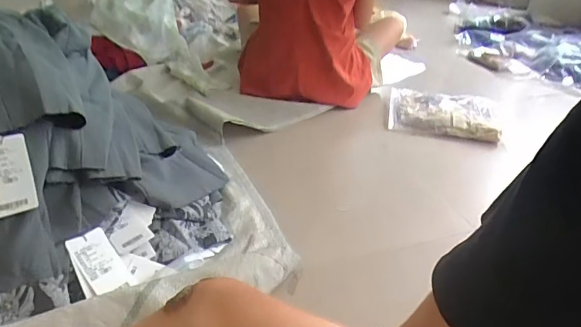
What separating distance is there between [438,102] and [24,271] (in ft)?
4.412

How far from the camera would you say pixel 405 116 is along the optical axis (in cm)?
149.5

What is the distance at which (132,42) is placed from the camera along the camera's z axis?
1433 mm

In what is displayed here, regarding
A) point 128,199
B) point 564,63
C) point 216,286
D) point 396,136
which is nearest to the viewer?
point 216,286

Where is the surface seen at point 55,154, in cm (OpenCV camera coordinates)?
(-37.5, -1.4, 70.9)

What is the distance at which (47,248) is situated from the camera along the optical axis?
2.222ft

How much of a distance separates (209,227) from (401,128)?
32.19 inches

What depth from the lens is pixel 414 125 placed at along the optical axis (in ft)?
4.840

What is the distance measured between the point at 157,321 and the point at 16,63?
20.91 inches

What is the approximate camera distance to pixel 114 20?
1386 mm

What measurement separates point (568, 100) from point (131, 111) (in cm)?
174.5

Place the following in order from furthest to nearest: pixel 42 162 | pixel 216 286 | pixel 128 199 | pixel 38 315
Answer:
1. pixel 128 199
2. pixel 42 162
3. pixel 38 315
4. pixel 216 286

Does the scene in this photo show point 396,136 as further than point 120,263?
Yes

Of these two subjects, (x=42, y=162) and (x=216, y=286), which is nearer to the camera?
(x=216, y=286)

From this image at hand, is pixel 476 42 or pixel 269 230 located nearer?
pixel 269 230

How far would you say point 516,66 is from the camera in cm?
210.4

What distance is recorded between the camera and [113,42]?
139.4 cm

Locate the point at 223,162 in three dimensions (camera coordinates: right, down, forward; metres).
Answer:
(-0.169, -0.003, 1.125)

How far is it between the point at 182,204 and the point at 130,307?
0.830 ft

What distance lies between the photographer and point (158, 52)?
58.61 inches

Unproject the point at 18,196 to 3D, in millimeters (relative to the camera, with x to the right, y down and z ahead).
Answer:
(-400, 48, 652)

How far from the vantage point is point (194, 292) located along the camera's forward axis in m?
0.472
